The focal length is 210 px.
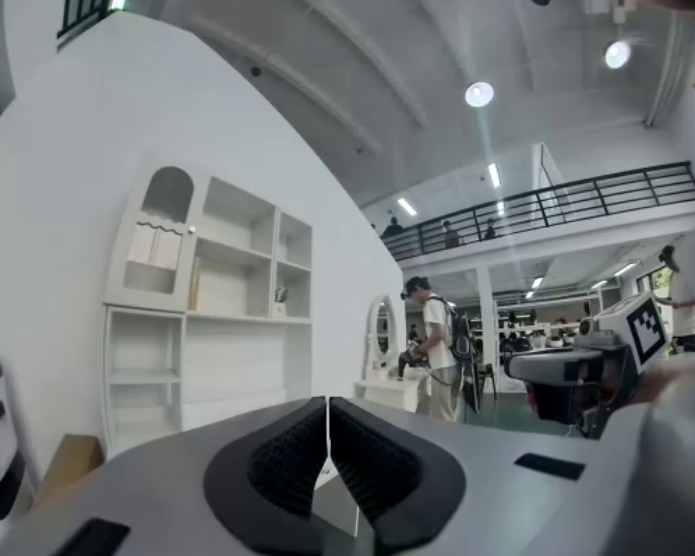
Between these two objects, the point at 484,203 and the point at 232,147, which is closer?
the point at 232,147

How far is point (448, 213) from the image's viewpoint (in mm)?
5210

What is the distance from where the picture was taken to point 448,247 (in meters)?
4.585

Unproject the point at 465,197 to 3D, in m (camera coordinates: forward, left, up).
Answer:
(5.071, -3.098, 2.120)

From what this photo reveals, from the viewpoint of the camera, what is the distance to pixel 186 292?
2.208 ft

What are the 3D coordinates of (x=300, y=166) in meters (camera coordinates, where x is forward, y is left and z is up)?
(1.778, 0.409, 1.018)

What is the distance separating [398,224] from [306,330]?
5.260 meters

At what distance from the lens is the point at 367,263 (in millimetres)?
2343

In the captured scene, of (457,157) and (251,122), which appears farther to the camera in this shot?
(457,157)

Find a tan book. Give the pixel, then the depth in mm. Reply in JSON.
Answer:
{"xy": [194, 282], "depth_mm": 732}

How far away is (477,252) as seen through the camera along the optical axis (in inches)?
157.91

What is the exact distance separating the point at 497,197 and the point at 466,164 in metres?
1.166

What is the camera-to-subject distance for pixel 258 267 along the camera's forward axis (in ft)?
3.656

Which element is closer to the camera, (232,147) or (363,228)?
(232,147)

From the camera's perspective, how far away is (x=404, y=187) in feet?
17.828

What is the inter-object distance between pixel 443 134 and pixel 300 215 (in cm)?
505.2

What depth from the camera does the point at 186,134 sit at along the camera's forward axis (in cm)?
97.5

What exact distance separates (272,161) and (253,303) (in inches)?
46.13
